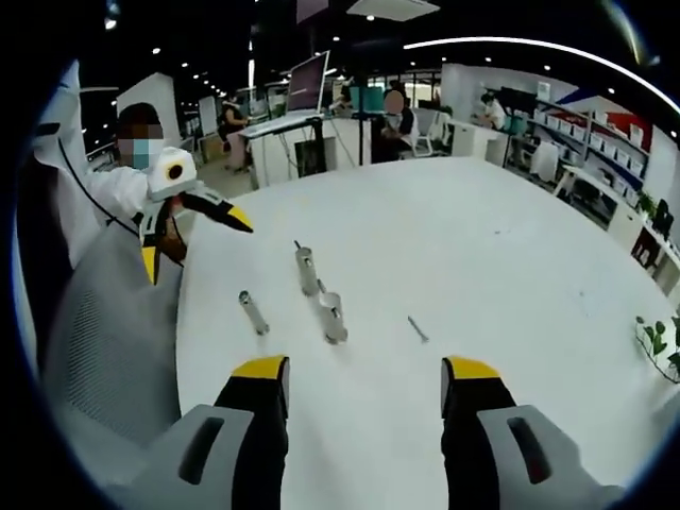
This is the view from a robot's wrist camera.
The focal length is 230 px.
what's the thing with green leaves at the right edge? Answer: a plant
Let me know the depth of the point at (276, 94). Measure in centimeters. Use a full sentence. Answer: Relative to the camera, the point at (276, 94) sits at a depth of 377.2 cm.
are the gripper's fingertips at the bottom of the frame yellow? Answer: Yes, both fingertips at the bottom are yellow.
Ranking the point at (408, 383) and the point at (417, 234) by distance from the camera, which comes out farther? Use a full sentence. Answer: In this photo, of the point at (408, 383) and the point at (417, 234), the more distant one is the point at (417, 234).
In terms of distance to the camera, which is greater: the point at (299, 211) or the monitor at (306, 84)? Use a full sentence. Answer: Checking the point at (299, 211) against the monitor at (306, 84), the farther from the camera turns out to be the monitor at (306, 84).
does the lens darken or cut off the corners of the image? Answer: Yes, the wide fisheye-style view leaves the corners black.
